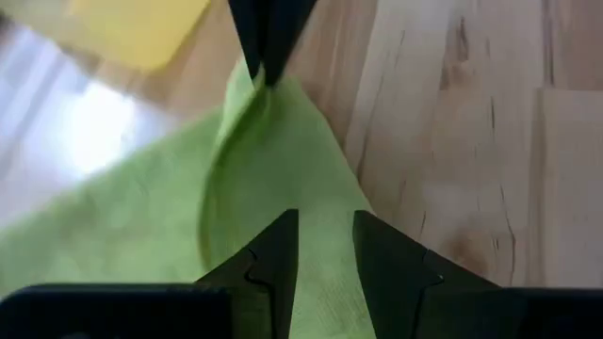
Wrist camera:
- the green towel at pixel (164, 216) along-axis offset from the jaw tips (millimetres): 53
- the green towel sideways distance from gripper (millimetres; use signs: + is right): -88
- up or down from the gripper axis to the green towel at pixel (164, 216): down
